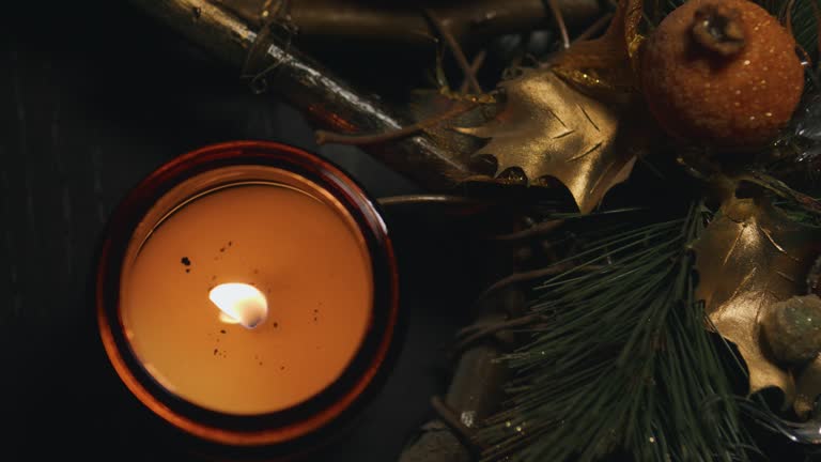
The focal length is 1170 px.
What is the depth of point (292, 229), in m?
0.290
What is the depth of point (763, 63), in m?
0.245
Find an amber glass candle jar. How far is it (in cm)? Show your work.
Pixel: (249, 297)
Edge pixels: (179, 158), (324, 441)
Span in pixels = sqrt((324 - 179)^2 + (441 - 158)^2) = 318 px
Real span ≈ 7.6 cm
Distance from the camera = focal length * real span / span in pixels = 1170 * 7.6 / 318 = 28.0 cm
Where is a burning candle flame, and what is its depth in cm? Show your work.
Pixel: (239, 304)
Edge pixels: (211, 291), (267, 316)
Span in pixels = sqrt((267 - 211)^2 + (316 - 291)^2) = 61 px
Real span ≈ 1.5 cm
Distance from the camera = focal length * real span / span in pixels = 1170 * 1.5 / 61 = 28.8 cm
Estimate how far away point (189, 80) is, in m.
0.336
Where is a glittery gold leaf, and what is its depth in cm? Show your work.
Pixel: (558, 137)
Edge pixels: (505, 107), (626, 175)
Span in pixels = sqrt((626 - 505)^2 + (175 - 107)^2) = 139 px
Real span ≈ 3.3 cm
Distance from the camera = focal length * real span / span in pixels = 1170 * 3.3 / 139 = 27.8 cm
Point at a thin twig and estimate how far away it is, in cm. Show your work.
Pixel: (389, 134)
Edge pixels: (316, 142), (473, 106)
Span in pixels = sqrt((473 - 316)^2 + (142 - 106)^2) = 161 px
Real span ≈ 4.0 cm
Distance from the camera = focal length * real span / span in pixels = 1170 * 4.0 / 161 = 29.1 cm
